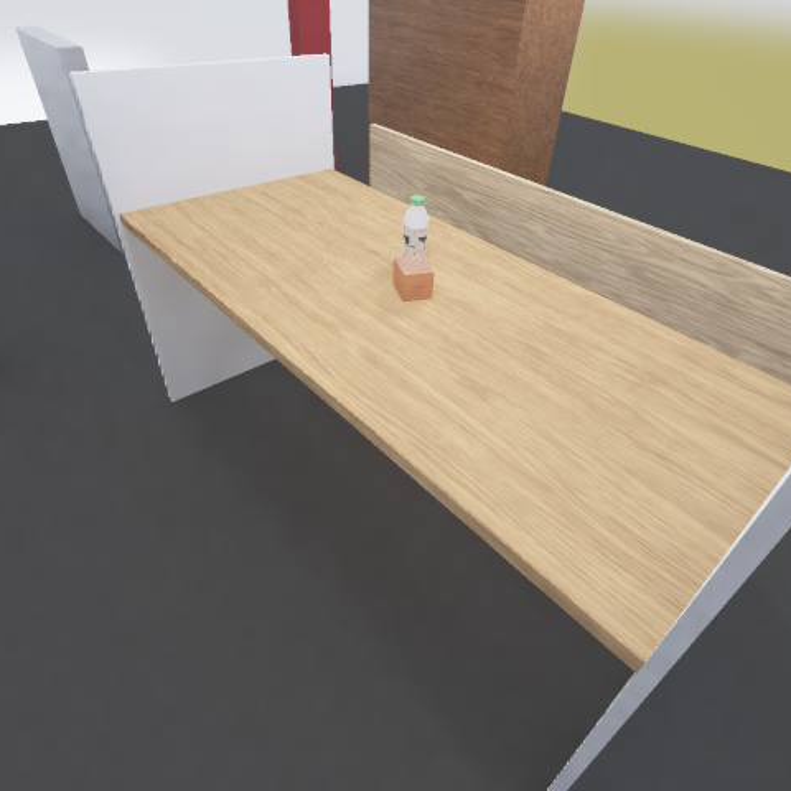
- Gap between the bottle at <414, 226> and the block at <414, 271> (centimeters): 7 centimetres
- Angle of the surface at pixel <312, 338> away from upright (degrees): 90 degrees
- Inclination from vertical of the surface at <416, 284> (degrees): 0 degrees
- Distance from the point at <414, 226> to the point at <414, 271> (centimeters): 15 centimetres
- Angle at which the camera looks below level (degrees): 40 degrees
